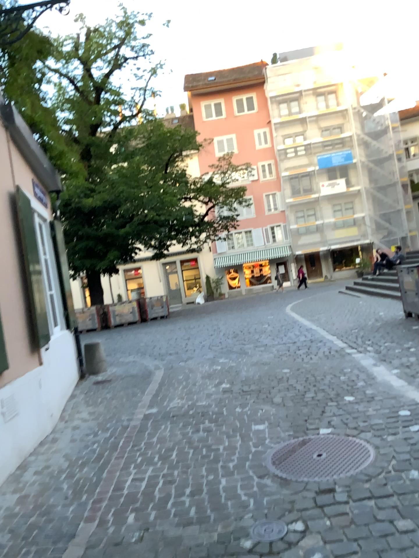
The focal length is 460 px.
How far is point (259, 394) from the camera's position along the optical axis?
457 cm

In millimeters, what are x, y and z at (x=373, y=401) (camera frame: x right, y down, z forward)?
(1411, 1099, 3975)

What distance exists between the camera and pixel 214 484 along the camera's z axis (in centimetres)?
287

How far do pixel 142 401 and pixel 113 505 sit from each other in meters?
2.10

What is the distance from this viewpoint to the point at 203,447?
3461mm

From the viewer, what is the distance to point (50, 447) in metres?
3.86

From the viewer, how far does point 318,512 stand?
7.88 ft

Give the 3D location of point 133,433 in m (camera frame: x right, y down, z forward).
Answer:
(-0.65, 1.38, 3.98)

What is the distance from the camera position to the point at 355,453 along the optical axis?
3.00 m

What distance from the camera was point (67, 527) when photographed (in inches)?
103

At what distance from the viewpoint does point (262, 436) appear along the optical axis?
139 inches

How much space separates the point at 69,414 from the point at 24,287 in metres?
1.39

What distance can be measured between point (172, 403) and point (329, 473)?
215 cm

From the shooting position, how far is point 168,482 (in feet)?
9.82

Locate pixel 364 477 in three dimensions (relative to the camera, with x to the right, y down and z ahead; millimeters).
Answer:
(905, 1187, 2691)
